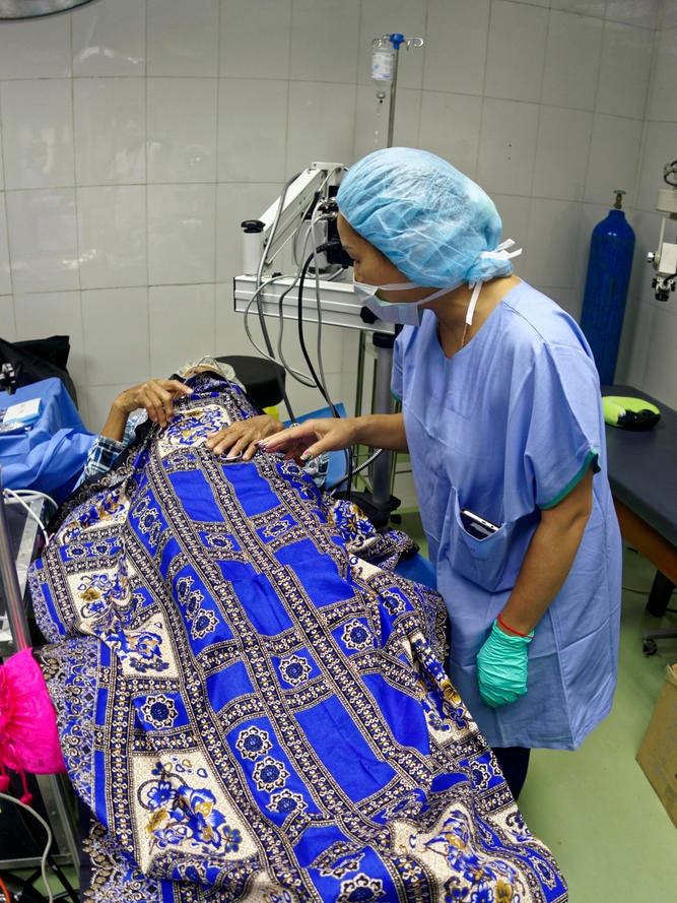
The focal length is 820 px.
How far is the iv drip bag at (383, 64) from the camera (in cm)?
255.5
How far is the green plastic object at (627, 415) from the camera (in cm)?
245.1
